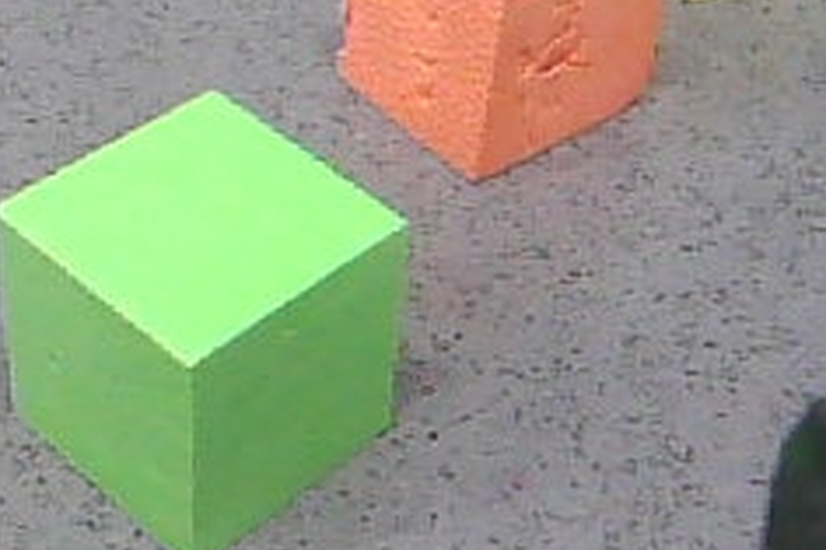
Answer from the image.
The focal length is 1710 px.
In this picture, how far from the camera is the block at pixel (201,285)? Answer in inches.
The depth is 13.0 inches.
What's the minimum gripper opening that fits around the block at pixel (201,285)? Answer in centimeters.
Roughly 8.9 centimeters.
